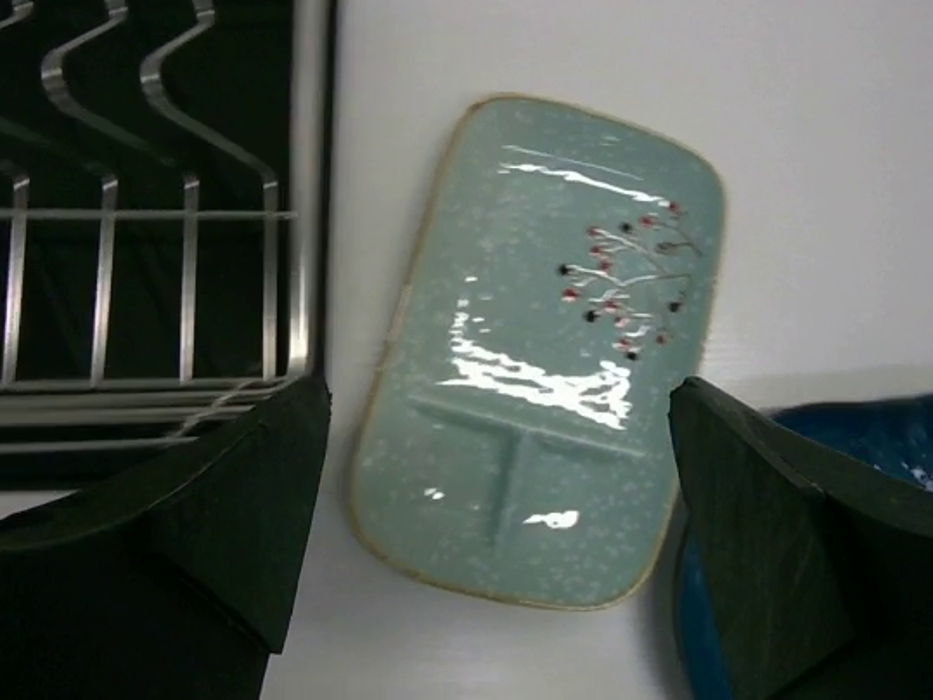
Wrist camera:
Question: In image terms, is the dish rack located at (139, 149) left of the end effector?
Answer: Yes.

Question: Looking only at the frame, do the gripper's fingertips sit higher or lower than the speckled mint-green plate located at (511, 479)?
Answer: Higher.

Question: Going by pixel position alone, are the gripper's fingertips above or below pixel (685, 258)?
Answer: Below.

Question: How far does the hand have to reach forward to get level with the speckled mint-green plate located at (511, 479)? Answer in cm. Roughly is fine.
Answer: 5 centimeters.

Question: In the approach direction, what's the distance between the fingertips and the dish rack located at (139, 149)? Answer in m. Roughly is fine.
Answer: 0.15 meters.

